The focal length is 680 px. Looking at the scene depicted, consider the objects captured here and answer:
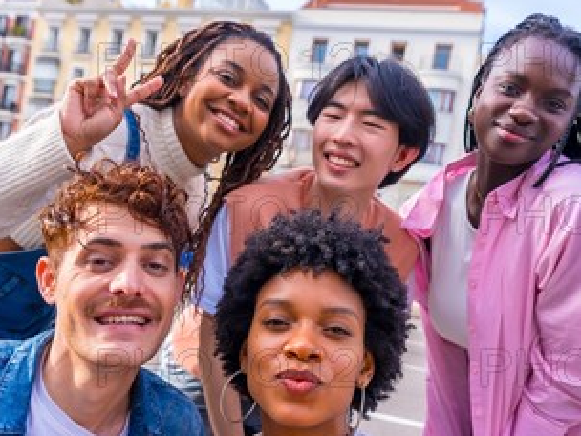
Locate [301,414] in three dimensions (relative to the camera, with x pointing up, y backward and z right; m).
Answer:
(-0.45, -1.52, 0.02)

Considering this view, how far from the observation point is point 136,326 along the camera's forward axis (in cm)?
163

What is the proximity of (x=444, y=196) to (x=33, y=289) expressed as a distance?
52.1 inches

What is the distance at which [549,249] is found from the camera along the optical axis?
175cm

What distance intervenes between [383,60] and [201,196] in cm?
75

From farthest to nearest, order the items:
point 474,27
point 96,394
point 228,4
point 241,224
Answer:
point 228,4 > point 474,27 > point 241,224 > point 96,394

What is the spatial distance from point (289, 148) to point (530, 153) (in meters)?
25.8

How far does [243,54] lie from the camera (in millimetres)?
2213

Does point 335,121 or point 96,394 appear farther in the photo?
point 335,121

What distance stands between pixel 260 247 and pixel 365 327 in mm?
340

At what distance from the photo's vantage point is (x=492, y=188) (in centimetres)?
199

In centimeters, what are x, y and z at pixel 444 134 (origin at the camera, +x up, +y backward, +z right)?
(358, -2988, 670)

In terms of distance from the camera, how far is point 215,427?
2.11 meters

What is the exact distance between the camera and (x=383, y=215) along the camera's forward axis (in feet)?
7.32

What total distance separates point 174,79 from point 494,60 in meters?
1.00

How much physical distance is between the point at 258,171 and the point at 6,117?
43669 mm

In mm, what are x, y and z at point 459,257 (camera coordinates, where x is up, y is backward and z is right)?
(-121, -2056, 514)

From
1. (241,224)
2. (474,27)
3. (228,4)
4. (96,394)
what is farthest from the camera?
(228,4)

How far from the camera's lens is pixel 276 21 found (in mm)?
33666

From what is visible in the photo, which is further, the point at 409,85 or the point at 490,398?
the point at 409,85

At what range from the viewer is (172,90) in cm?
223

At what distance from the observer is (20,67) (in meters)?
42.0
